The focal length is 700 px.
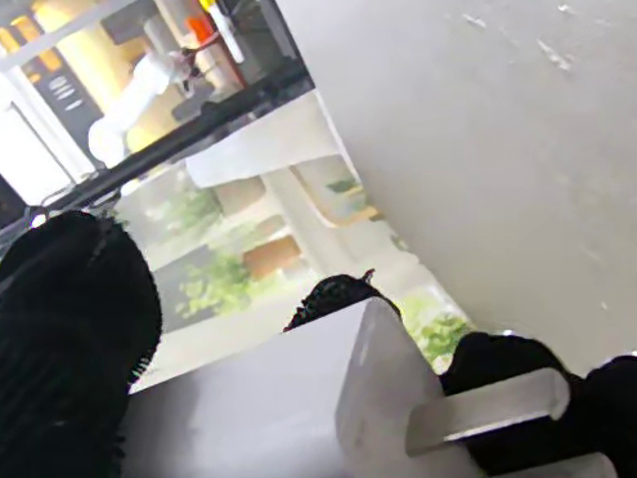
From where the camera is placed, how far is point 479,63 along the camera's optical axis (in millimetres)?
354

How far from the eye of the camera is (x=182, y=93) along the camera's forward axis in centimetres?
259.3

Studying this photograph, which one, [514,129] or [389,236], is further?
[389,236]

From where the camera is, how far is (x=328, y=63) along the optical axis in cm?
72.9

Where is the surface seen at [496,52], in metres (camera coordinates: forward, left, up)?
(0.328, -0.082, 0.085)

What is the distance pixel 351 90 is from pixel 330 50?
0.139 ft

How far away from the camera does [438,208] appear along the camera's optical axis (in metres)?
0.603

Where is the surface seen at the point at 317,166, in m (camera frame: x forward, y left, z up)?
(1.078, 0.001, 0.107)

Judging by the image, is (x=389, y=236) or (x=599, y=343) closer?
(x=599, y=343)

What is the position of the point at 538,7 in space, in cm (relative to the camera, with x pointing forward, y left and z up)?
(26.9, -8.3, 8.6)

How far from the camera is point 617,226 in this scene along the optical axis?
29.5 centimetres

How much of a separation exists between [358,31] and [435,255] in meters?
0.254

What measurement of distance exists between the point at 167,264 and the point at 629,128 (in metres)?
0.832

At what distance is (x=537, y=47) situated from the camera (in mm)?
285

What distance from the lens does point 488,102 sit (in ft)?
1.210

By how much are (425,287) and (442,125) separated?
13.02 inches

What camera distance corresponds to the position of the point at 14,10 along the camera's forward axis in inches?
101.17

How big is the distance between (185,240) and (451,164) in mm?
620

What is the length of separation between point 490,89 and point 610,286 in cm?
11.3

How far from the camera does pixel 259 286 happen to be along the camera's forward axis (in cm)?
88.8
